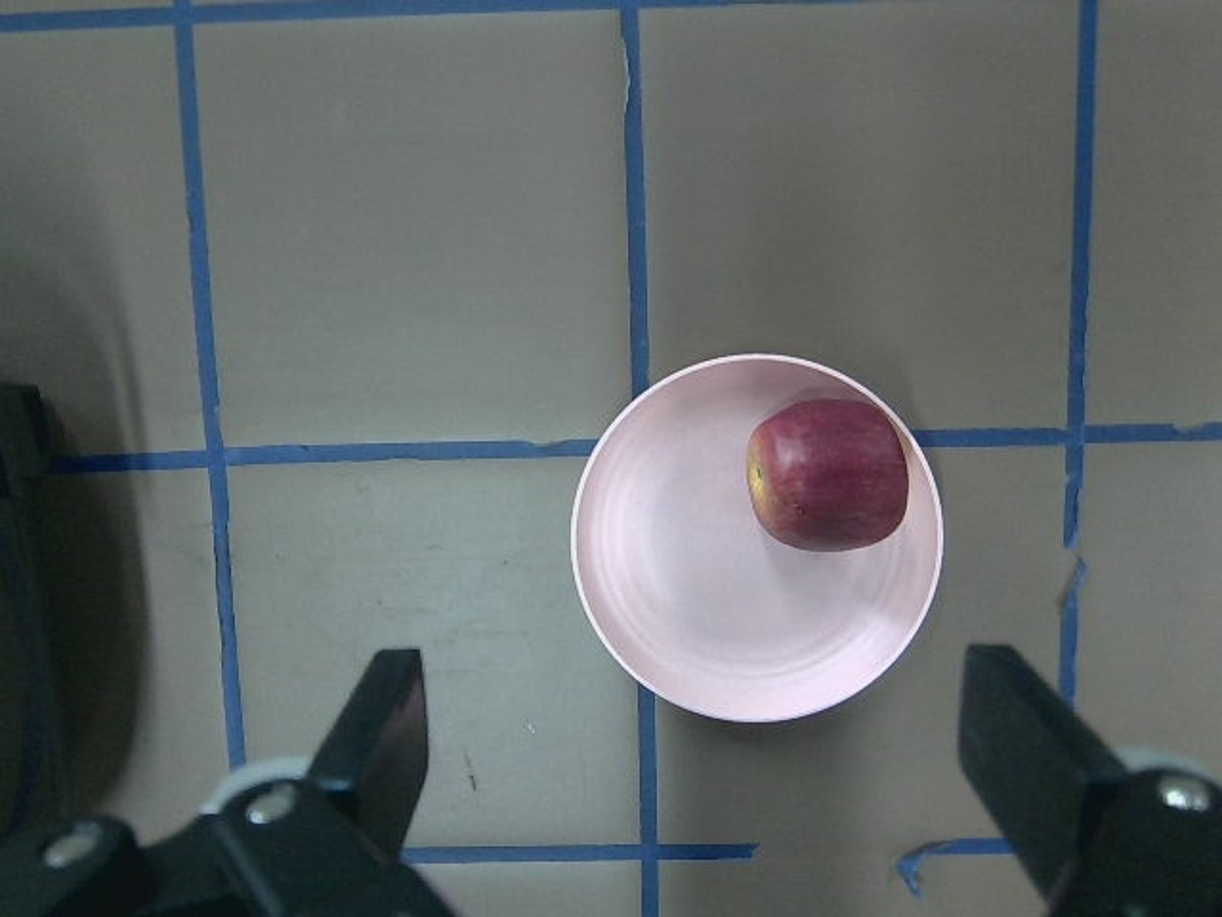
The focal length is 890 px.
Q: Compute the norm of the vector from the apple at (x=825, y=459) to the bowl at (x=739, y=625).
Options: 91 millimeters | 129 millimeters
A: 129 millimeters
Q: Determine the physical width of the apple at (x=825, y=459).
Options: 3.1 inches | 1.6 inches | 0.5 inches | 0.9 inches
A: 3.1 inches
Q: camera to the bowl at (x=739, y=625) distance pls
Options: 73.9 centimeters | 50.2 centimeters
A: 50.2 centimeters
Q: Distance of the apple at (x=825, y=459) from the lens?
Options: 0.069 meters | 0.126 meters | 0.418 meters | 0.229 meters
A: 0.418 meters
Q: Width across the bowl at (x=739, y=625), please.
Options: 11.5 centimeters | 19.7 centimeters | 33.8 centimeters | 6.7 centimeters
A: 19.7 centimeters
